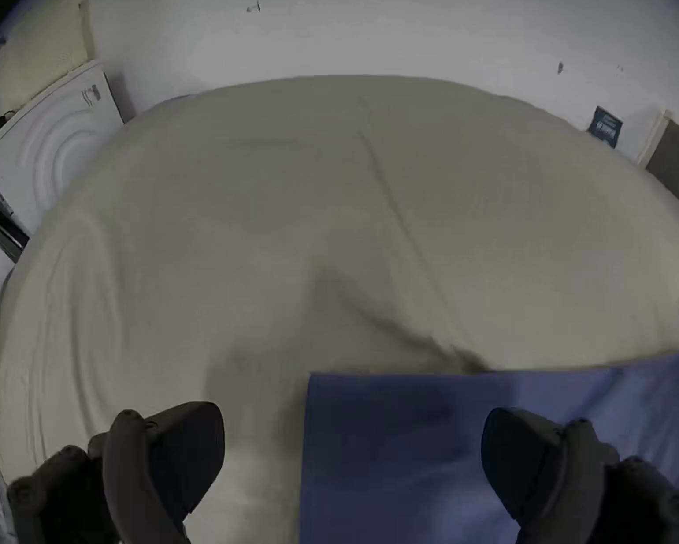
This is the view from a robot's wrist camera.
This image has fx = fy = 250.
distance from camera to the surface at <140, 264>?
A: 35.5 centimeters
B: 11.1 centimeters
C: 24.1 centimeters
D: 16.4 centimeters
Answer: D
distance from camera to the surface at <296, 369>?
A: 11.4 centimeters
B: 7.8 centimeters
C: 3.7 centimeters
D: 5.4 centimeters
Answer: A
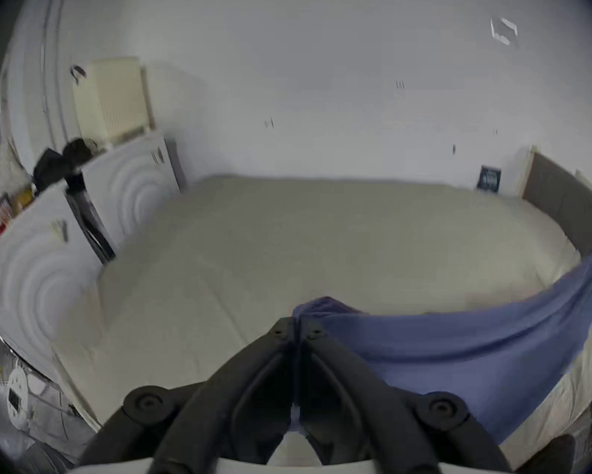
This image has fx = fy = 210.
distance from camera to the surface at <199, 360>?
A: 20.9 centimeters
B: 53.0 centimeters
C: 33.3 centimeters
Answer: C
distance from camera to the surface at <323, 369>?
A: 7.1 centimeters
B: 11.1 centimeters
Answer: A
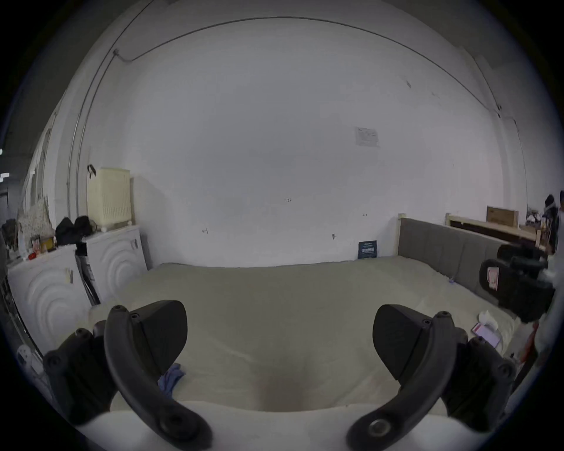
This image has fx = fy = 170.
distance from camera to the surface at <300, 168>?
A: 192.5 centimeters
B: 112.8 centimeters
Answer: B
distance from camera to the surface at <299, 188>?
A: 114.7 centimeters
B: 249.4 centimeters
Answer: A
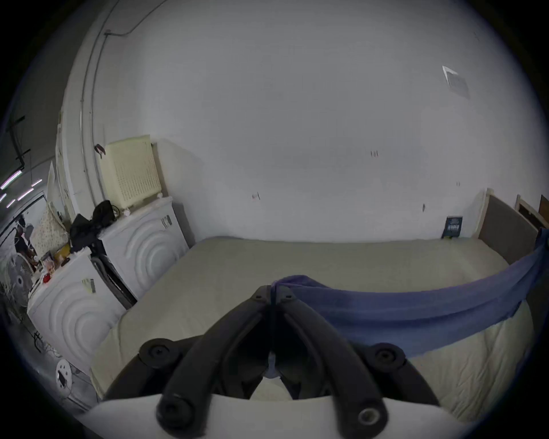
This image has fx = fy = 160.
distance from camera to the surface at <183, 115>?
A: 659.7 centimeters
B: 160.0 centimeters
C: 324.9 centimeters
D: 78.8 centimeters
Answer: D
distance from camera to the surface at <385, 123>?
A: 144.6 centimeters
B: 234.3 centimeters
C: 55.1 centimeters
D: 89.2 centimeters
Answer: C
